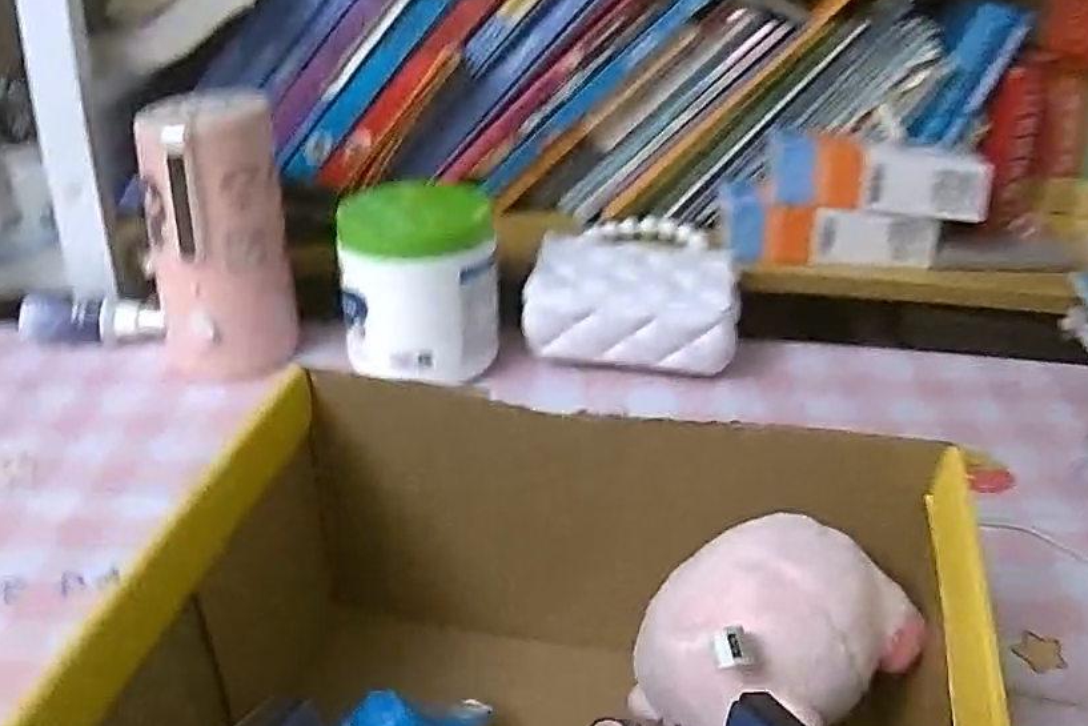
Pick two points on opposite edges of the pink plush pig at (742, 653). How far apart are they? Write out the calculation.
Actual size ≈ 8.4 cm
Edge pixels: (652, 721), (869, 559)
Apparent size = √((869 - 652)² + (721 - 559)²) = 271 px
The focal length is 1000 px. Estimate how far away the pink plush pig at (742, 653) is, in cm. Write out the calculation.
Depth = focal length · actual size / apparent size = 1000 · 8.4 / 271 = 31.0 cm
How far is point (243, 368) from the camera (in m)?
0.603
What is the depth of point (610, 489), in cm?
35.7
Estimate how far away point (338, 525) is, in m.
0.397
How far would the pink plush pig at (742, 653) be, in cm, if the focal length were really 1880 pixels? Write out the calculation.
Depth = focal length · actual size / apparent size = 1880 · 8.4 / 271 = 58.3 cm
